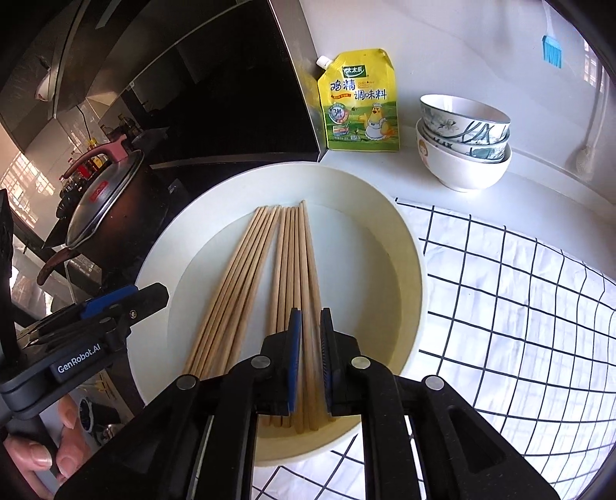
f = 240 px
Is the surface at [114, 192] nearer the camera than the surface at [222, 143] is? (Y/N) Y
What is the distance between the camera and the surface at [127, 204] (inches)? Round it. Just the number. 9
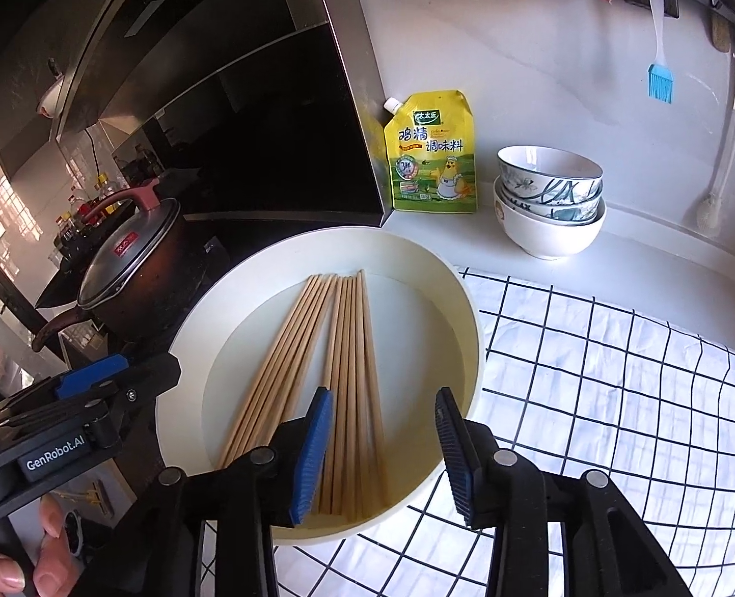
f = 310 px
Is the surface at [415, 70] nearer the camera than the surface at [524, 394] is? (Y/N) N
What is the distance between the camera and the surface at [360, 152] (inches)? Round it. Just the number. 15
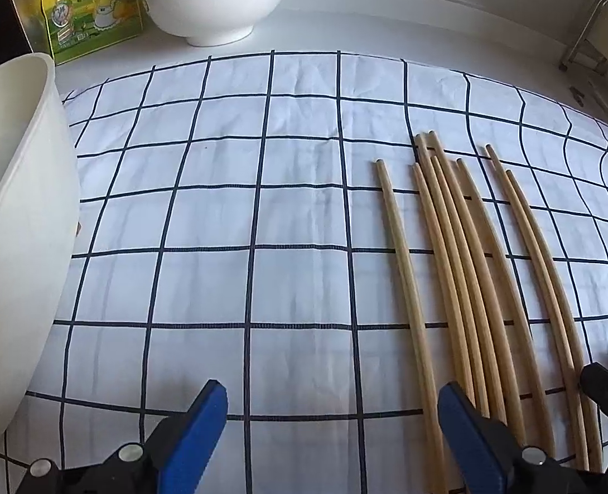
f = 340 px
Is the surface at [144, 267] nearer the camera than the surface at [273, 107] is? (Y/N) Y
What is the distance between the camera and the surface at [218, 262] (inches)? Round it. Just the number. 6
